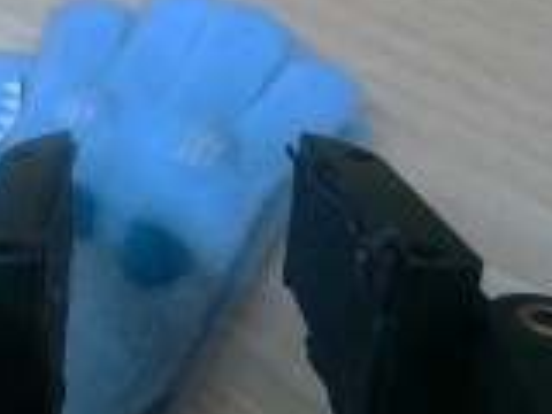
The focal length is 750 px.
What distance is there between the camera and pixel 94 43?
0.569 feet

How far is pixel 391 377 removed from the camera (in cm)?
8.1

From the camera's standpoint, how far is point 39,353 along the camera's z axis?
73 mm

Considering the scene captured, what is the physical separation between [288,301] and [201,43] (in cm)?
6.1

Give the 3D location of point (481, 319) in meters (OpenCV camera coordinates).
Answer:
(0.019, 0.011, 0.079)

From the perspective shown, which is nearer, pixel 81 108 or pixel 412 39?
pixel 81 108

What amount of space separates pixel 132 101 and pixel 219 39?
2.5 cm

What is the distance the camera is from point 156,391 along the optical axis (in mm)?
146

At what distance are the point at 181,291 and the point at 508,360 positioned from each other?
8.7 centimetres

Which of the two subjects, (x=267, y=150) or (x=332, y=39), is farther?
(x=332, y=39)

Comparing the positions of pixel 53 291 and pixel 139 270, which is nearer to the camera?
pixel 53 291

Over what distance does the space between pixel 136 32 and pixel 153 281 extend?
0.208 ft

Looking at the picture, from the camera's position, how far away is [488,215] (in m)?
0.178

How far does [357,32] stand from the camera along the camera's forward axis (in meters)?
0.197

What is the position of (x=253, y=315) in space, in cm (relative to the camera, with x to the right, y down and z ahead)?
(-0.6, 2.3, 16.4)

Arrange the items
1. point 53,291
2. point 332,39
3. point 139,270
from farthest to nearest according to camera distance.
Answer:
point 332,39 → point 139,270 → point 53,291

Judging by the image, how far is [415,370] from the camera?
0.081 m

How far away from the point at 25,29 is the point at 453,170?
113mm

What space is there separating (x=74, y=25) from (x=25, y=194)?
102 mm

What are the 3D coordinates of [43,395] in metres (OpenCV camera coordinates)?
(-0.024, 0.019, 0.074)

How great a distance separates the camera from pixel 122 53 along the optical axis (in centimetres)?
17.2

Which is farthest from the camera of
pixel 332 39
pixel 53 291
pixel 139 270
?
pixel 332 39

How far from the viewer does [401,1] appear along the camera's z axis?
0.202 m
